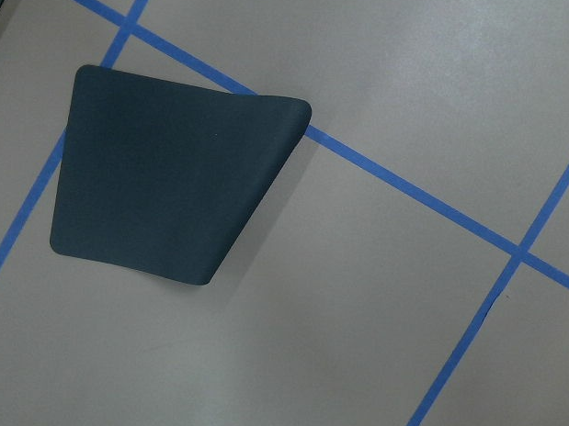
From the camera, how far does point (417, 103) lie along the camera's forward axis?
36.5 centimetres

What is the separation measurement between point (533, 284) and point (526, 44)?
20.9cm

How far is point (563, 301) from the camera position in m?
0.379

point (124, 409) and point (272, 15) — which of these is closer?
point (272, 15)

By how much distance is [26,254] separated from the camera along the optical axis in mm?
372

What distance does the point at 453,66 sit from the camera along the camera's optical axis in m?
0.363

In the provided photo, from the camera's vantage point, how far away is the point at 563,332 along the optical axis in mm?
382

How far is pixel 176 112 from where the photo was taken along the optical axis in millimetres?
361

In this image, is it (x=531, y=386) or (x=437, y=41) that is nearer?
(x=437, y=41)

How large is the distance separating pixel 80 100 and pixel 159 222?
12.4cm

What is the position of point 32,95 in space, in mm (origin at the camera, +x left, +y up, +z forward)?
(216, 101, 362)

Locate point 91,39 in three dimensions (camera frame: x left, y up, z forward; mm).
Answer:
(164, 148, 359)

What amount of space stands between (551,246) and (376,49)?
0.232 meters

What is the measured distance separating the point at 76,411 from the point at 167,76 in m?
0.312

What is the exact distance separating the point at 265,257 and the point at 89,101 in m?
0.201

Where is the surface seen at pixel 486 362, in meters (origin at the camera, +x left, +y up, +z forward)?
(-0.183, -0.135, 0.383)

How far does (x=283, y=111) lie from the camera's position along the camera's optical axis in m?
0.349

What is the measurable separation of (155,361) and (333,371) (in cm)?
16.0

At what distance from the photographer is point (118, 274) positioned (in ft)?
1.228

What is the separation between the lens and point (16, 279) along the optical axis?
37.4cm
